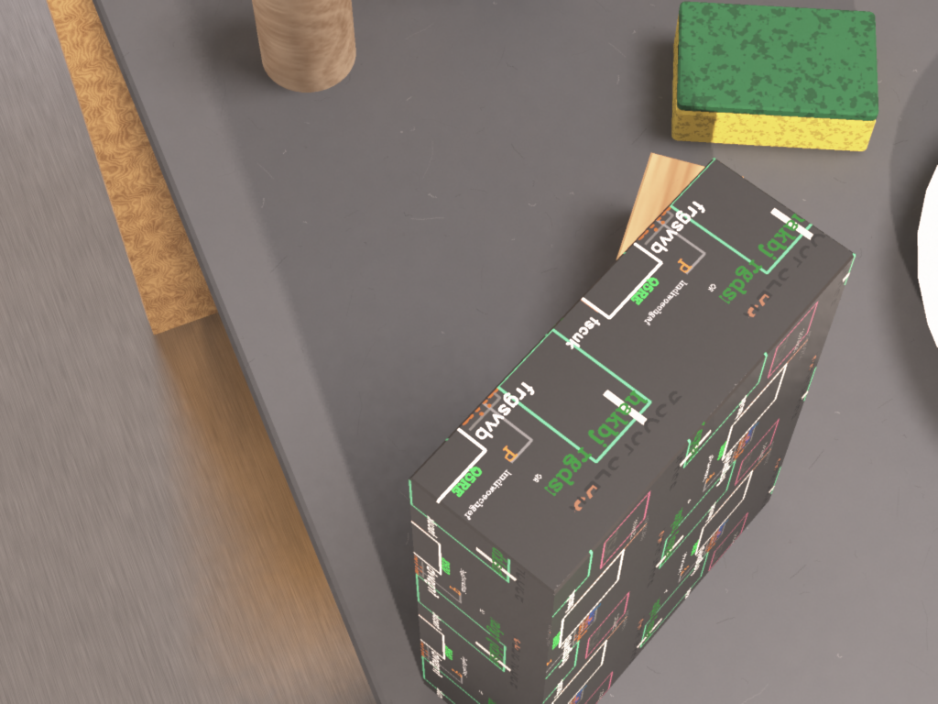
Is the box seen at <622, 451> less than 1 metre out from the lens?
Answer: Yep.
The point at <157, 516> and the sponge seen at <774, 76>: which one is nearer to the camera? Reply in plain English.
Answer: The sponge seen at <774, 76> is nearer the lens.
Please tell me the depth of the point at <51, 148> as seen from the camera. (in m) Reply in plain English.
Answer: Depth: 1.800 metres.
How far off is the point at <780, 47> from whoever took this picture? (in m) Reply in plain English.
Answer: Approximately 0.876 metres.
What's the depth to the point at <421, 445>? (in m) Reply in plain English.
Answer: I'd estimate 0.817 metres.
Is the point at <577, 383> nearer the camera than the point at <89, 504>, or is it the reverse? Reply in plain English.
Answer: I'd say the point at <577, 383>.
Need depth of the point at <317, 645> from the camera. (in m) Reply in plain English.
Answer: The point at <317, 645> sits about 1.570 metres away.
